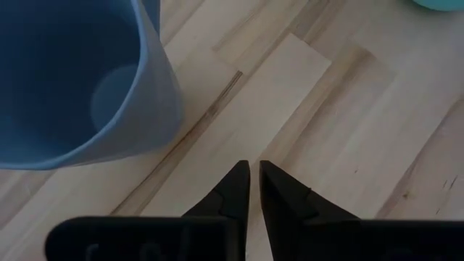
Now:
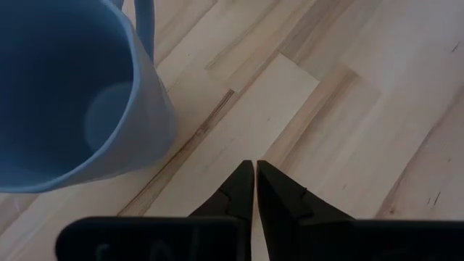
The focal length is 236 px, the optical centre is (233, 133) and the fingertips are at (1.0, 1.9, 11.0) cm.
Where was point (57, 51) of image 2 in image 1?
[61, 28]
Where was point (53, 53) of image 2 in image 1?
[56, 31]
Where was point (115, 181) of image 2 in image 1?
[124, 163]
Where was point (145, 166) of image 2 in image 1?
[151, 150]
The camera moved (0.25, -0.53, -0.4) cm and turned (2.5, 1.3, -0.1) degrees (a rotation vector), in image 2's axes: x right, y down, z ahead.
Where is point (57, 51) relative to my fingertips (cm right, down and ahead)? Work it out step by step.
In image 1: (61, 28)
Lens distortion: small
Without the rotation = (61, 28) rotated by (-2.5, -1.3, 0.1) degrees = (56, 38)
Shift in y = 38 − 51 = -13 px
Pixels from centre = 38 − 133 = -95 px
Depth = (focal length × move down − pixels from centre × move ahead) / shift = (236 × (-0.53) − (-95) × (-0.4)) / (-13) = (-125.08 − 38) / (-13) = -163.08 / (-13) = 12.5 cm
Right of the camera ≈ -9.5 cm
Down from the camera ≈ -4.4 cm
From the fingertips = (right, down, depth) − fingertips = (-9.5, -4.4, 12.5) − (1.0, 1.9, 11.0) = (-10.5, -6.3, 1.5) cm
Between the fingers? no
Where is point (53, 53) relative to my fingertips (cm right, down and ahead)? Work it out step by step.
In image 1: (56, 31)
Lens distortion: small
Without the rotation = (56, 31) rotated by (-2.5, -1.3, 0.1) degrees = (51, 41)
Shift in y = 41 − 53 = -12 px
Pixels from centre = 41 − 133 = -92 px
Depth = (focal length × move down − pixels from centre × move ahead) / shift = (236 × (-0.53) − (-92) × (-0.4)) / (-12) = (-125.08 − 36.8) / (-12) = -161.88 / (-12) = 13.5 cm
Right of the camera ≈ -10.5 cm
Down from the camera ≈ -4.6 cm
From the fingertips = (right, down, depth) − fingertips = (-10.5, -4.6, 13.5) − (1.0, 1.9, 11.0) = (-11.5, -6.5, 2.5) cm
Between the fingers? no
